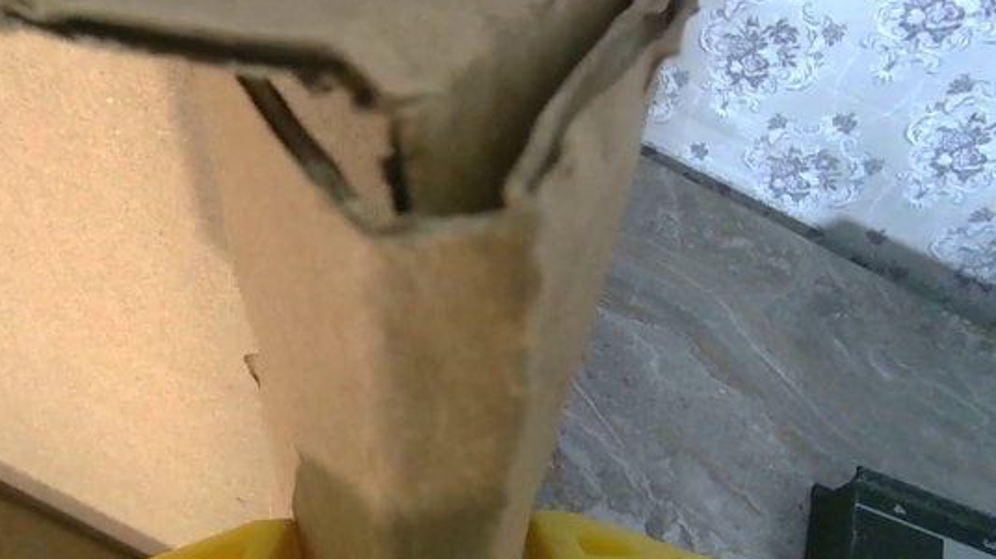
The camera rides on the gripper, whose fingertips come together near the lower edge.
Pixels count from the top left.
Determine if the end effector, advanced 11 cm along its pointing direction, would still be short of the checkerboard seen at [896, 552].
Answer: yes
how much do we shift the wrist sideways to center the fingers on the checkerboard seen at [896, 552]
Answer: 0.220 m to the right
